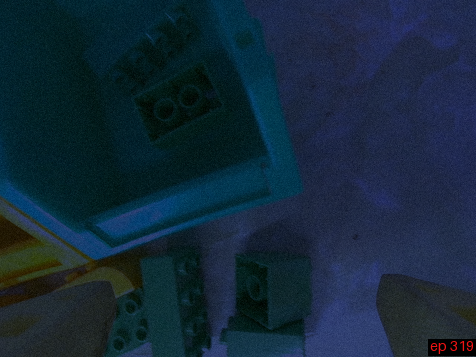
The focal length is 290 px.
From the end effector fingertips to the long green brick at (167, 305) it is 3 inches.
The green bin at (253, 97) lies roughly 3 inches from the fingertips.
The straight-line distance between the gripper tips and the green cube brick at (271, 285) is 2 inches.
